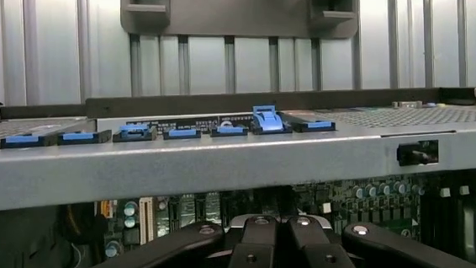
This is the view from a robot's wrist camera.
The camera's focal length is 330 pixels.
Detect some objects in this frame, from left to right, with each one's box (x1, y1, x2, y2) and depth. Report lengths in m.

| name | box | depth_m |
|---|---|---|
| blue and black latch | [0, 133, 56, 149] | 0.128 |
| blue and black latch | [57, 130, 112, 146] | 0.132 |
| green circuit board | [98, 176, 423, 258] | 0.300 |
| blue and black latch | [113, 124, 157, 142] | 0.142 |
| blue and black latch | [163, 129, 201, 140] | 0.139 |
| blue and black latch | [210, 126, 248, 137] | 0.144 |
| blue and black latch | [252, 105, 292, 135] | 0.159 |
| blue and black latch | [283, 114, 336, 133] | 0.156 |

